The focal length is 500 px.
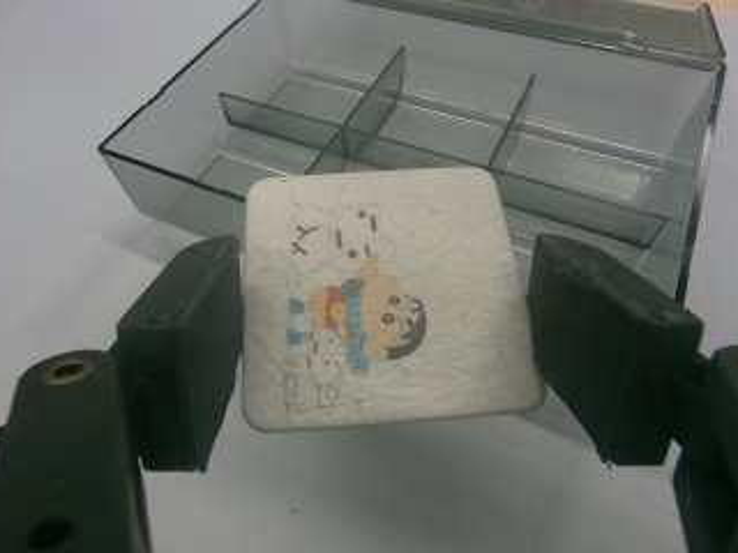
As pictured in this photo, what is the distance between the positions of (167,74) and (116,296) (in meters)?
0.144

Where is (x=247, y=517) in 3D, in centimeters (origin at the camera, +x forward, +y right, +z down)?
(14.1, -3.4, 6.8)

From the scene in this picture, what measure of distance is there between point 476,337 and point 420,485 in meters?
0.075

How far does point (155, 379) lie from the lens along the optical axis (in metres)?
0.066

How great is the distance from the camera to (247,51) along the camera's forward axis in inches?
8.61

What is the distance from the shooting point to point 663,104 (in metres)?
0.196

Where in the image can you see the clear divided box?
[416,127]

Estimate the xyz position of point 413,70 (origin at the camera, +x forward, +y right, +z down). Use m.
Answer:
(0.232, 0.021, -0.095)

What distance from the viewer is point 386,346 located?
8.8 centimetres

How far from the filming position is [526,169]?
0.210m

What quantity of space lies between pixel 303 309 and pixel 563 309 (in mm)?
44

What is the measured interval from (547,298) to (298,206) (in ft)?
0.162

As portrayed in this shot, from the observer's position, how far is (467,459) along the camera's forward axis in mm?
149

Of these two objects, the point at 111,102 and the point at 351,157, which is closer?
the point at 351,157

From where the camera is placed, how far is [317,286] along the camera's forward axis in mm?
92

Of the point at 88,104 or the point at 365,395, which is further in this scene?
the point at 88,104

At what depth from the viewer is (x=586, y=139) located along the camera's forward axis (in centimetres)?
21.5

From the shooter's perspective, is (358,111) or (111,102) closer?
(358,111)

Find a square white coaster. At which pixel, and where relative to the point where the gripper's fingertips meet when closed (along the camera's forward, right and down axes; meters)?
(386, 291), offset (-0.021, -0.001, -0.004)
